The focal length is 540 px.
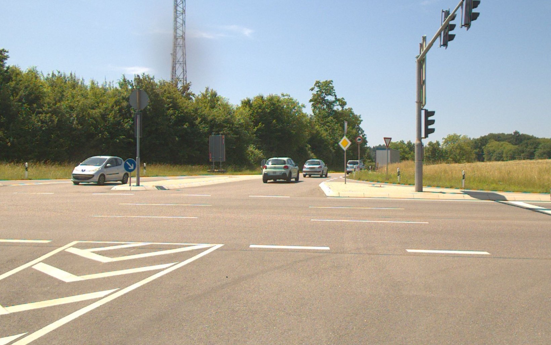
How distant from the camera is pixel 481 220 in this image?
47.9 feet

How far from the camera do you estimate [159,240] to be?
418 inches

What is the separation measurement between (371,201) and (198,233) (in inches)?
379

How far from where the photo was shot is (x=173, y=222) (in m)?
13.4

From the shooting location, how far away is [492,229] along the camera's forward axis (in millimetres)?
13004

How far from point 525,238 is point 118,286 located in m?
8.80

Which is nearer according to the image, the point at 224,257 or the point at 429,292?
the point at 429,292

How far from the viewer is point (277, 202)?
744 inches

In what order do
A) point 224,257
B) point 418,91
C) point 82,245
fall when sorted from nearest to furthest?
point 224,257 → point 82,245 → point 418,91

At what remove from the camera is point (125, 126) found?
56348mm

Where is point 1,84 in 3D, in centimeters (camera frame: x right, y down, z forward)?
(-2680, -816, 5322)

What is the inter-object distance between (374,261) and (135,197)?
43.9 ft

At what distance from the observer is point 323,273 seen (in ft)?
25.7

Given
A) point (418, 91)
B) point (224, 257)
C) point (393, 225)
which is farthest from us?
point (418, 91)

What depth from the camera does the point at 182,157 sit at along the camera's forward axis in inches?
2464

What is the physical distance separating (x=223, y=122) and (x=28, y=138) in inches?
1061

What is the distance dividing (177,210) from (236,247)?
6915 mm

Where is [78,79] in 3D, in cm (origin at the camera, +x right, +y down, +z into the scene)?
(-2267, -1024, 6258)

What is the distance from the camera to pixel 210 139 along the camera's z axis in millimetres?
60474

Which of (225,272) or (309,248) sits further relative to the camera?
(309,248)

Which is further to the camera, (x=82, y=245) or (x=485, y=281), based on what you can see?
(x=82, y=245)

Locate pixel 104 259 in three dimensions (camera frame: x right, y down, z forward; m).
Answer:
(-2.81, 1.36, 8.93)

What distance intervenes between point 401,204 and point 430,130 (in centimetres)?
529
